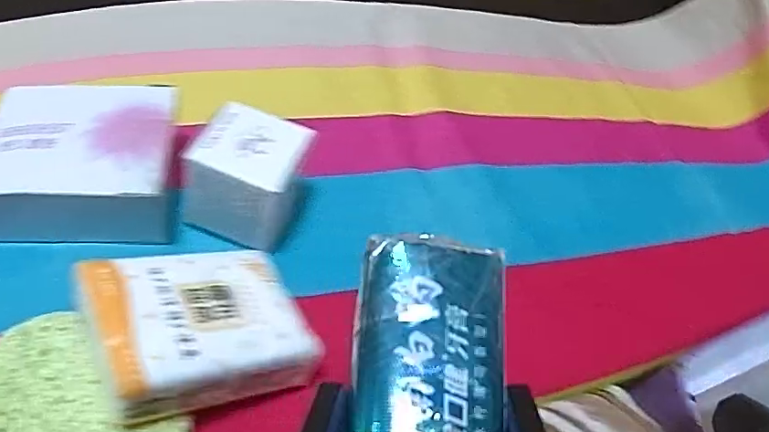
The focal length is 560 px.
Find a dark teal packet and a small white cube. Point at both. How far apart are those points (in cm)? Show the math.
Dark teal packet: at (425, 377), depth ≈ 10.3 cm
Small white cube: at (247, 172), depth ≈ 20.3 cm
Difference in the image plane ≈ 8.6 cm
Depth difference = 20.3 - 10.3 = 10.0 cm
Distance = √(difference in the image plane² + depth difference²) = √(8.6² + 10.0²) = 13.2 cm
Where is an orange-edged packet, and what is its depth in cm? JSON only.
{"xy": [194, 331], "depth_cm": 16.0}
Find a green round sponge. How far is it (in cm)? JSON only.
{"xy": [71, 423], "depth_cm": 14.8}
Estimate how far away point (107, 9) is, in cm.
29.6
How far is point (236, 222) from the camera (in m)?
0.219
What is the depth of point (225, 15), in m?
0.320
